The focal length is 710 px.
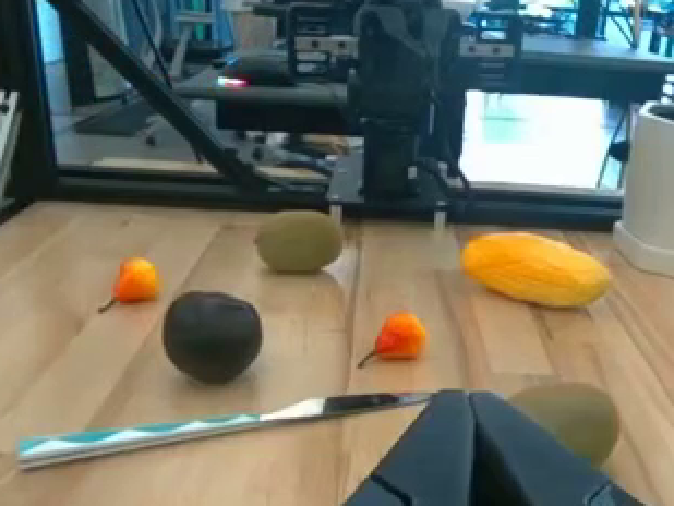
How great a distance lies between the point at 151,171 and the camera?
0.815 metres

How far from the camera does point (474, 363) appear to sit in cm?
46.7

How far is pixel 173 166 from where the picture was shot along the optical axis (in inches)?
32.46

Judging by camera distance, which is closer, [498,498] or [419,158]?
[498,498]

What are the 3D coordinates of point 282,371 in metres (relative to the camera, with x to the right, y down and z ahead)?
(-0.034, 0.076, 0.453)

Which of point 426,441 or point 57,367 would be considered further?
point 57,367

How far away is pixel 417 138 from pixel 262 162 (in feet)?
0.806

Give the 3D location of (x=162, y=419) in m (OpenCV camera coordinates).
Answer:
(-0.096, 0.094, 0.403)

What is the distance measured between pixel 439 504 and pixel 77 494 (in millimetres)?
321

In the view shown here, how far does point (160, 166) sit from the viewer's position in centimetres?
82.5

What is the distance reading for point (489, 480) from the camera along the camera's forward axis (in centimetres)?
8.1

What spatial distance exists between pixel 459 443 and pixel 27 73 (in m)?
0.731

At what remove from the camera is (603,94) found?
1107mm

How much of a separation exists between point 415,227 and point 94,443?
42.9 cm

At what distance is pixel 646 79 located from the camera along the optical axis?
3.567 feet

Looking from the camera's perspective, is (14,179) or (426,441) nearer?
(426,441)

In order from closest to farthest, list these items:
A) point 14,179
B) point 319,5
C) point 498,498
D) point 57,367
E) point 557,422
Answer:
point 498,498
point 557,422
point 57,367
point 319,5
point 14,179

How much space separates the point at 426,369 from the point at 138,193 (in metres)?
0.423

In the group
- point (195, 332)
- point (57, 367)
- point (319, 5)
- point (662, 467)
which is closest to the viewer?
point (662, 467)

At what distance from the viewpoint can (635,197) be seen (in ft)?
2.097

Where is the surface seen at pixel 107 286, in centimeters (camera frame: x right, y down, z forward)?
(-17.6, 2.7, 57.0)

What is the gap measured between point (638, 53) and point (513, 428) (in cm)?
127.9

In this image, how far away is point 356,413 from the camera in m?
0.410
